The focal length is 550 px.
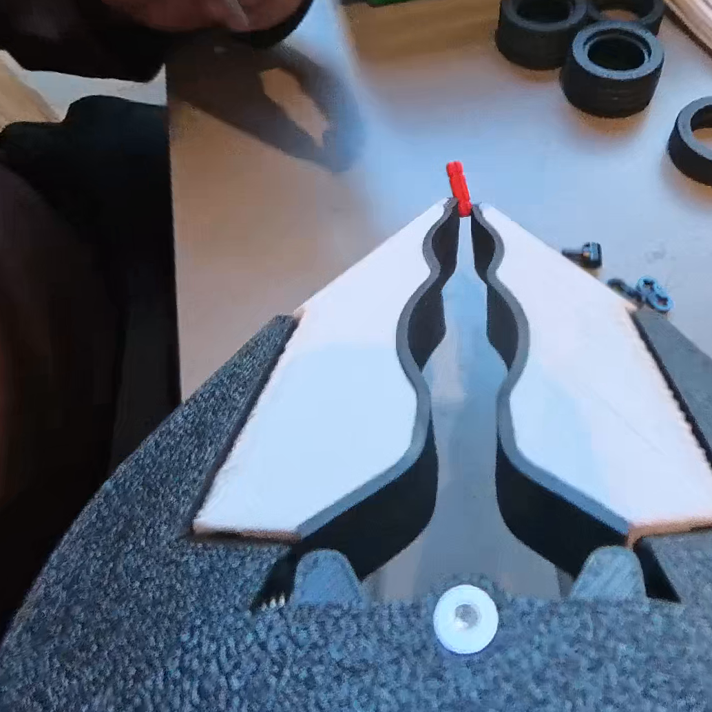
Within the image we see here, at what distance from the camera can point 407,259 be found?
109 mm

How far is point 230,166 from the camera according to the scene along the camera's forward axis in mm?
256

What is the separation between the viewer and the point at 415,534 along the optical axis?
0.080 m

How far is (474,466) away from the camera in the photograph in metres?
0.184

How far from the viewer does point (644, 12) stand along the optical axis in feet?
0.794

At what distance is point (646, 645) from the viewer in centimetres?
5.0

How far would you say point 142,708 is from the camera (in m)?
0.056
